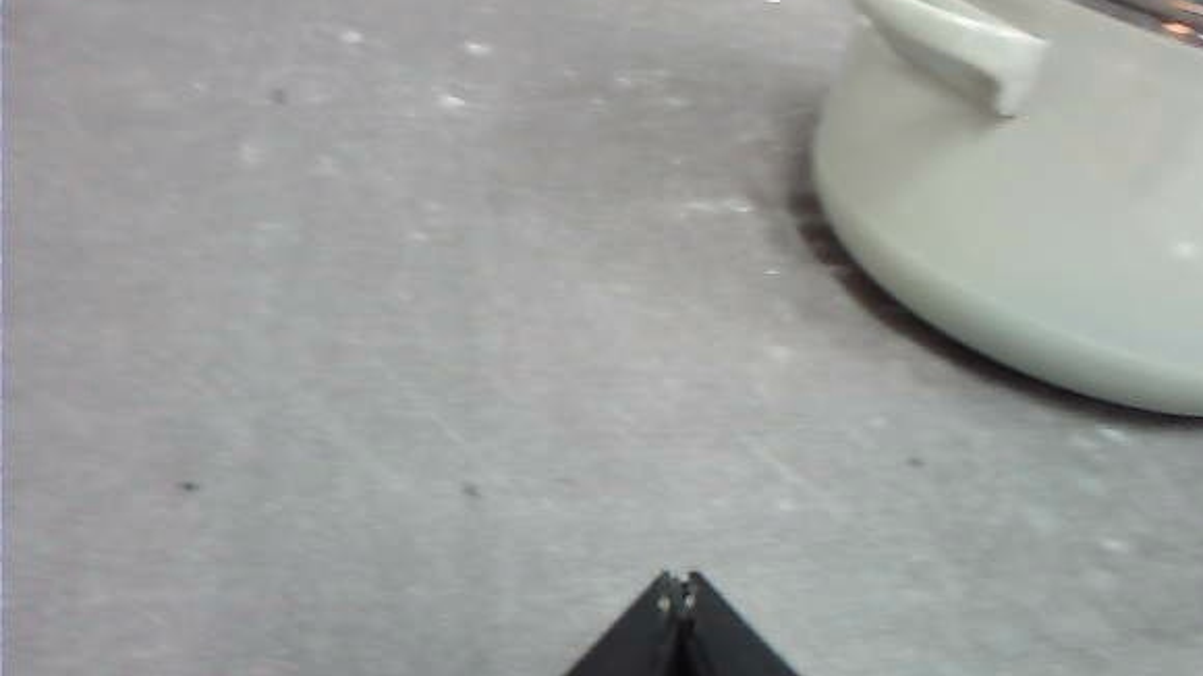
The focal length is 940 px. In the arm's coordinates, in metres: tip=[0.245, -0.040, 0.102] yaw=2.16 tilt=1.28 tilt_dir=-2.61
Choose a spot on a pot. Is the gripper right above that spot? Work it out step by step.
Pot: pixel (1079, 187)
Going straight down, the gripper lands: below the picture
Gap right in the picture ≈ 0.126 m
Gap up in the picture ≈ 0.187 m
Picture right, in the arm's axes = (cos(yaw), sin(yaw)) = (cos(2.16), sin(2.16)) = (-0.556, 0.831)
Picture up, in the arm's axes = (-sin(yaw), cos(yaw)) = (-0.831, -0.556)
Move = gap right × picture right + gap up × picture up = 0.126 × (-0.556, 0.831) + 0.187 × (-0.831, -0.556) = (-0.225, 0.001) m
New position = tip + move = (0.245, -0.040) + (-0.225, 0.001) = (0.020, -0.039) m
Length of the move = √((-0.225)² + 0.001²) = 0.225 m
Lined up (within 0.02 m)? 0.225 ≥ 0.02, so no
